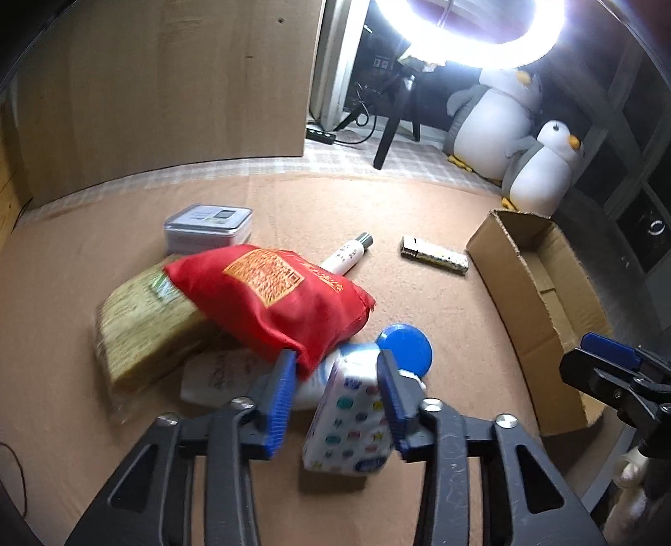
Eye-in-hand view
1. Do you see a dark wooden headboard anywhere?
No
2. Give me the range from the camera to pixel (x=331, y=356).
0.170 m
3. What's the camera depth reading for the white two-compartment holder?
There isn't a white two-compartment holder in this view.
